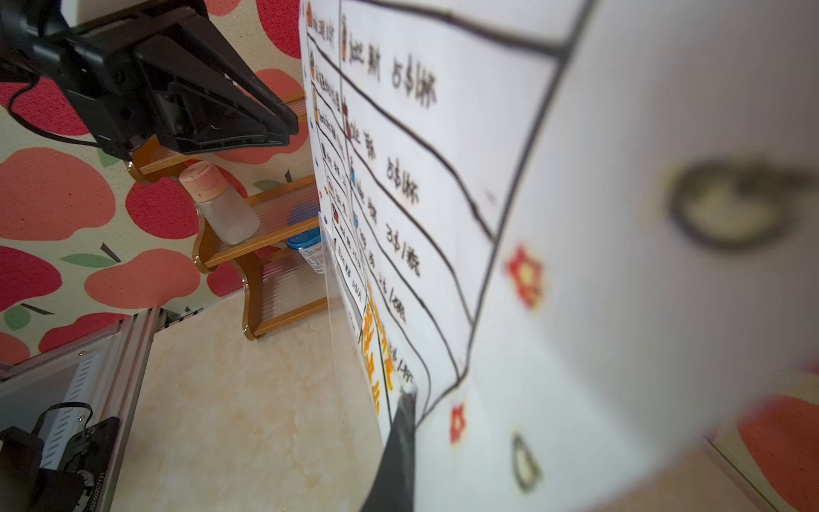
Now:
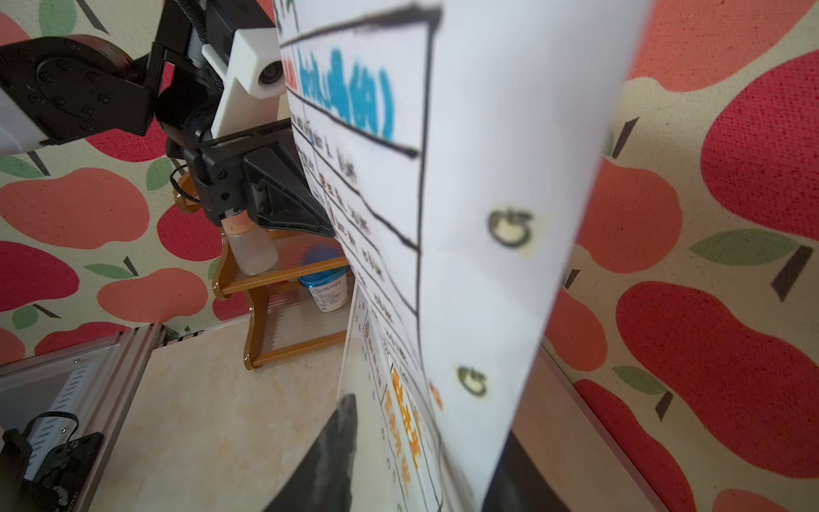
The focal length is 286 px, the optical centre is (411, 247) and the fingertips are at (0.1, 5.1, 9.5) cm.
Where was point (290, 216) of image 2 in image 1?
[222, 132]
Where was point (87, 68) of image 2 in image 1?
out of view
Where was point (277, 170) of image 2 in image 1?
[191, 66]
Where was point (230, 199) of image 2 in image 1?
[133, 118]
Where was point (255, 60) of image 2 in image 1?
out of view
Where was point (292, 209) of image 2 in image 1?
[222, 123]
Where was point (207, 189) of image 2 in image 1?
[101, 103]
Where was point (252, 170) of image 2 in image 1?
[153, 69]
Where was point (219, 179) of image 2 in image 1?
[117, 85]
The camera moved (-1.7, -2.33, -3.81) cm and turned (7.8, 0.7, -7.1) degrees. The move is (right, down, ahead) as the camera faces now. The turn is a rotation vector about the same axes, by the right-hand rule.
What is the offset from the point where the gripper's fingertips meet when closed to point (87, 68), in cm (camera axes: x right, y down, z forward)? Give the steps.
Same point in image 1: out of view, so can't triangulate
Depth ≈ 17.4 cm
Right of the camera ≈ -19.8 cm
Down from the camera ≈ -10.1 cm
Offset = (right, down, depth) − fingertips = (-19.8, -10.1, 17.4) − (0.1, 5.1, 9.5) = (-19.9, -15.2, 7.9) cm
Would the fingertips close on that exact spot? no
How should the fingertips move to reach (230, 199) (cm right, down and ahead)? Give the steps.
Same point in image 1: (133, 118)
Lens distortion: small
With the camera's turn undone = (133, 118) rotated by (-7.8, -0.7, 7.1) degrees = (157, 130)
Parallax in x = 157 − 230 = -73 px
Pixels from centre = 157 − 411 = -254 px
Depth = (focal length × move right − pixels from centre × move ahead) / parallax = (286 × (-1.7) − (-254) × (-3.81)) / (-73) = (-486.2 − 967.74) / (-73) = -1453.94 / (-73) = 19.9 cm
Right of the camera ≈ -12.6 cm
Down from the camera ≈ -3.1 cm
Offset = (right, down, depth) − fingertips = (-12.6, -3.1, 19.9) − (0.1, 5.1, 9.5) = (-12.7, -8.2, 10.4) cm
Would the fingertips close on that exact spot? no
